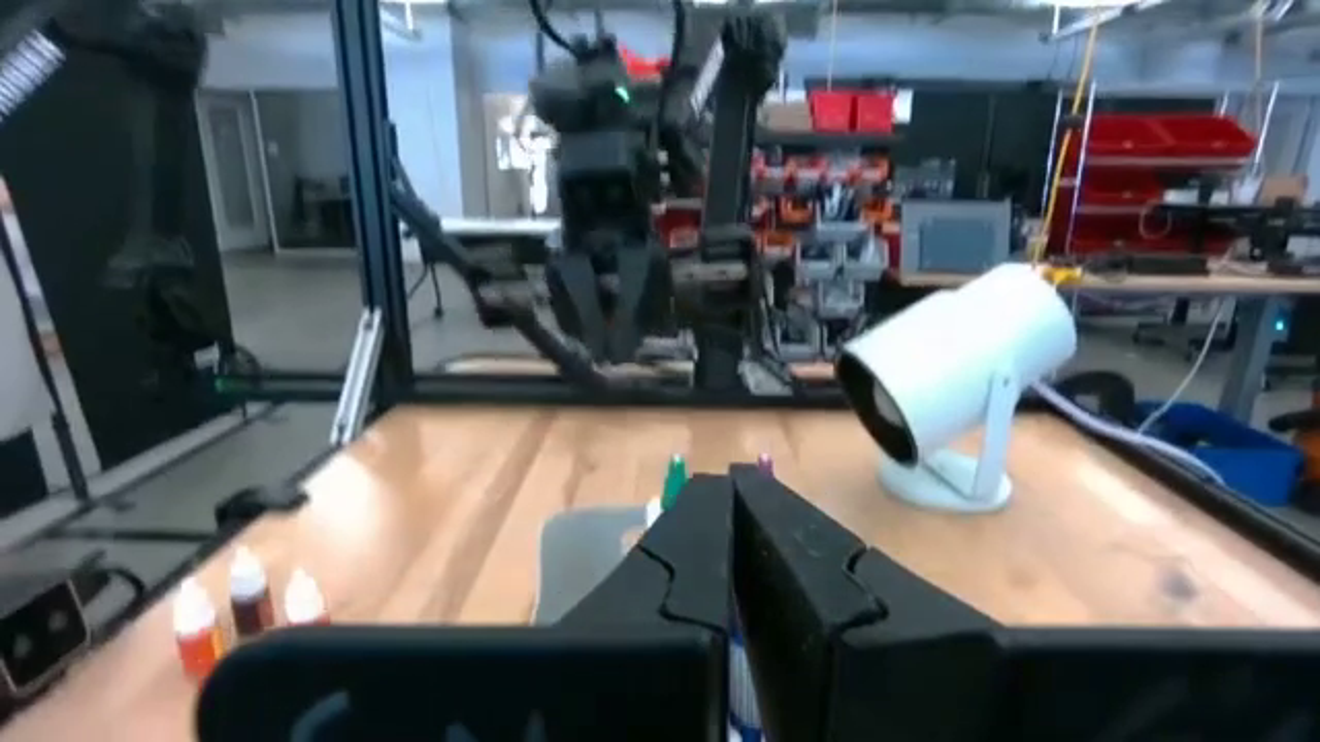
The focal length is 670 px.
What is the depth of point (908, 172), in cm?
341.1
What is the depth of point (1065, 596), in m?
0.404
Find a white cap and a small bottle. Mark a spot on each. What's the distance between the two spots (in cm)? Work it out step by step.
White cap: pixel (194, 609), depth ≈ 33.6 cm
Small bottle: pixel (250, 586), depth ≈ 36.2 cm
Offset in the image plane ≈ 1.3 cm
Depth offset = 36.2 - 33.6 = 2.6 cm
Straight-line distance = √(offset in the image plane² + depth offset²) = √(1.3² + 2.6²) = 2.9 cm
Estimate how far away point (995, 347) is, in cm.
47.1
